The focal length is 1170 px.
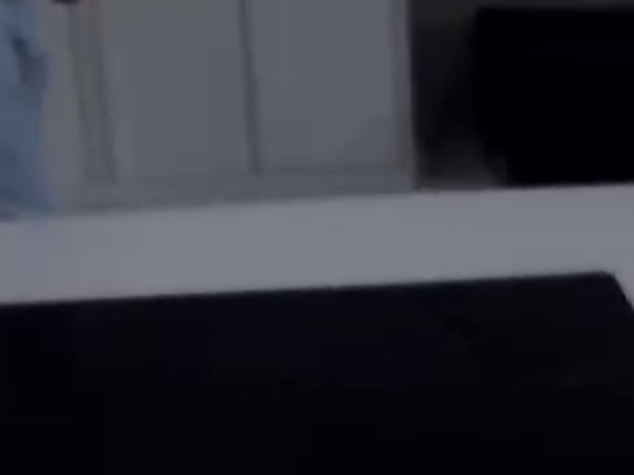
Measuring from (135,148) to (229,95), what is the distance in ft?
1.134

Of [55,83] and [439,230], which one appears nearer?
[439,230]

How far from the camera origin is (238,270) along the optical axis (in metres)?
0.960

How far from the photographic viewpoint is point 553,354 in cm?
75.0

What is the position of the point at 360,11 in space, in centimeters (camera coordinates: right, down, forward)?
(13.1, -68.4, 346.1)

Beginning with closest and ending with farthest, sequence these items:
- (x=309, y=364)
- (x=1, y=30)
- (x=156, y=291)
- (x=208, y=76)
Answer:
(x=309, y=364) < (x=156, y=291) < (x=1, y=30) < (x=208, y=76)

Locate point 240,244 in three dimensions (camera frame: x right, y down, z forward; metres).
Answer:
(-0.067, 0.006, 1.024)

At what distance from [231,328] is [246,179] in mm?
2837

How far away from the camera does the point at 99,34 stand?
11.484 feet

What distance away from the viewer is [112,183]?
3.654 m

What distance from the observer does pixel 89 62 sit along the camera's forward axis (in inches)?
138.91

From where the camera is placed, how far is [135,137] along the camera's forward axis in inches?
142.24

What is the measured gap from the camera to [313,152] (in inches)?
142.31

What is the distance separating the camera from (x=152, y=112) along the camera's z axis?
3587mm

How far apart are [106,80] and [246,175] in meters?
0.534

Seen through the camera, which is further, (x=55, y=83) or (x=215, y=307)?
(x=55, y=83)

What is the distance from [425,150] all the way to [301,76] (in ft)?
2.082

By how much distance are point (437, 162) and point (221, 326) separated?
10.069ft

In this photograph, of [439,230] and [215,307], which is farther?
[439,230]

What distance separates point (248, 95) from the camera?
355.8cm

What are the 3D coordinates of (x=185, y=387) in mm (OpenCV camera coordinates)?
(-83, 95, 732)

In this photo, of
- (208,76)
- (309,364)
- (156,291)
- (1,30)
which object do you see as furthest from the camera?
(208,76)

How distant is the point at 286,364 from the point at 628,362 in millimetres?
225
